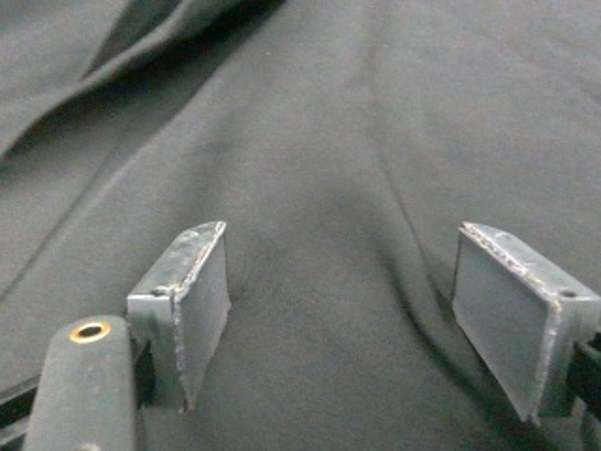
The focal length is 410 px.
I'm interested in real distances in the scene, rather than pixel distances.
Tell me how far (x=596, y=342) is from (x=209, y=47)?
0.633 ft

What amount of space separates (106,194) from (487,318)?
0.485 ft

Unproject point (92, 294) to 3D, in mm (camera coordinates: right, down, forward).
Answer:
(-75, 25, 148)

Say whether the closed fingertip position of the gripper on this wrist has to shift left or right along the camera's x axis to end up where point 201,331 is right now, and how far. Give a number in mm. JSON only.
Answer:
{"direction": "left", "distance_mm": 30}

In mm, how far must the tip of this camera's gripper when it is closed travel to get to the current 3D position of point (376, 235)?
35

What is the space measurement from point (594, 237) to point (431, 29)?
0.378ft

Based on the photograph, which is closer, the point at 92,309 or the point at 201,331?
the point at 201,331

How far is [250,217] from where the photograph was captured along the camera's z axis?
0.154 meters

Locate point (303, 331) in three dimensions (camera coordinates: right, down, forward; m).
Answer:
(0.001, 0.034, 0.131)

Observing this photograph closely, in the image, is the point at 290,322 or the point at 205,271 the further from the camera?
the point at 290,322

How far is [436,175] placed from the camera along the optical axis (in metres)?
0.156

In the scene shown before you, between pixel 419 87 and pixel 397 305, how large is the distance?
3.83 inches

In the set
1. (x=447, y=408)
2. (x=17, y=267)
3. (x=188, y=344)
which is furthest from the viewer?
(x=17, y=267)

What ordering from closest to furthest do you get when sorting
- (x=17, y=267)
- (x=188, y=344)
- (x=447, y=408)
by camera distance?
(x=188, y=344) < (x=447, y=408) < (x=17, y=267)

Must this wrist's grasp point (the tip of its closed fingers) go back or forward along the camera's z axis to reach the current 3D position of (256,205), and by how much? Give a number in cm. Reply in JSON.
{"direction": "forward", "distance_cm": 4.3}

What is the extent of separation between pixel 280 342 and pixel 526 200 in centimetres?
10.1

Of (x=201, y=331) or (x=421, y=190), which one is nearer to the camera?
(x=201, y=331)

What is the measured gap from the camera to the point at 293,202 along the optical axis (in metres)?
0.153

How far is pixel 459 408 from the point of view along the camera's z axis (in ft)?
0.395

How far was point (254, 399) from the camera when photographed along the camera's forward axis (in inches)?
4.90

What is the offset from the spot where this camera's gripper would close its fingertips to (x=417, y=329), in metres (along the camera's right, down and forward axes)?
(0.027, 0.027, 0.017)

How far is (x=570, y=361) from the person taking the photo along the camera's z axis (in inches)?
2.70

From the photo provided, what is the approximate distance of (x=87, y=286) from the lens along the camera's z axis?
151mm

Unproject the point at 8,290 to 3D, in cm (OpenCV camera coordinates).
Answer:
(-11.2, 2.5, 15.7)

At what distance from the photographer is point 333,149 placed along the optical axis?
0.161 meters

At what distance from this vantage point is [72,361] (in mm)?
60

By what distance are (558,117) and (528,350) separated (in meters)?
0.126
